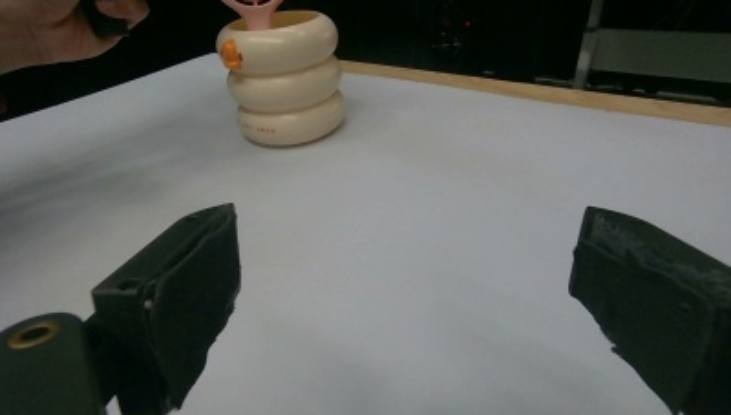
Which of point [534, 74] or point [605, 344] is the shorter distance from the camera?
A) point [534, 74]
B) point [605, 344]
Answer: B
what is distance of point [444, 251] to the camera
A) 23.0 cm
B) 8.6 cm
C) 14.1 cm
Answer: A
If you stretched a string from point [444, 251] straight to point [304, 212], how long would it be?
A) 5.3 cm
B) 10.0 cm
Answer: B
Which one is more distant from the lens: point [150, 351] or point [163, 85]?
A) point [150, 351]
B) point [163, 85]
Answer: B
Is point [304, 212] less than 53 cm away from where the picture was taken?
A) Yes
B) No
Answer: A
